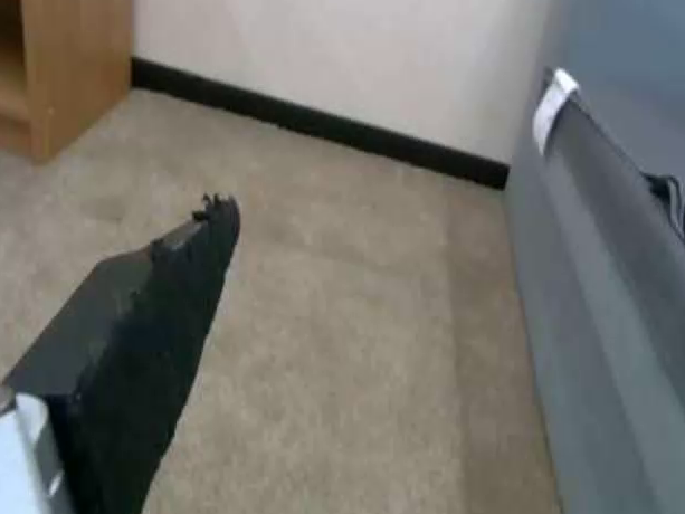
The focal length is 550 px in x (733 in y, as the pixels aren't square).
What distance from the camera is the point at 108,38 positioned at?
1074 millimetres

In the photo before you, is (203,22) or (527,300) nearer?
(527,300)

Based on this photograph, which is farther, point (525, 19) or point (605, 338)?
point (525, 19)

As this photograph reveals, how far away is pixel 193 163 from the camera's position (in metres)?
1.031

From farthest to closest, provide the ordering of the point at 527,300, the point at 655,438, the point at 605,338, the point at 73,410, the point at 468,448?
the point at 527,300, the point at 468,448, the point at 605,338, the point at 655,438, the point at 73,410

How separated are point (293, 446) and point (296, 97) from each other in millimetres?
690

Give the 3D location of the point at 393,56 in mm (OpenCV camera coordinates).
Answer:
(111, -317, 1125)

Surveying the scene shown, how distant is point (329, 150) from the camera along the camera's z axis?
3.827 feet

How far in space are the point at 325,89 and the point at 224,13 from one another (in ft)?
0.765

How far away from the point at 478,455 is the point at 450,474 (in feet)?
0.163

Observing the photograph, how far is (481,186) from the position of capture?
3.906 feet

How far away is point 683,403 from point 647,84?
0.664 m

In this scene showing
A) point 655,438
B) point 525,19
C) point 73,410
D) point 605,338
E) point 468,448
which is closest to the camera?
point 73,410

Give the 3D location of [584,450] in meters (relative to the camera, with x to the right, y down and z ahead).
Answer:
(0.257, 0.155, 0.553)

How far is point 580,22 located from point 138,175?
0.794 m

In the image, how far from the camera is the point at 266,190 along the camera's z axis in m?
1.015

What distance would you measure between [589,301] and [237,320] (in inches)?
17.97

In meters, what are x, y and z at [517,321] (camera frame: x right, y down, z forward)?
(0.293, 0.080, 0.878)

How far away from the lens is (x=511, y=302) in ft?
2.982

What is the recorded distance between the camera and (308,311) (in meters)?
0.804

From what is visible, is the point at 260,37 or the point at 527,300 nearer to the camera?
the point at 527,300

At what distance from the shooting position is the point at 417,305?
33.82 inches

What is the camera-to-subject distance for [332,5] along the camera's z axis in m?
1.103
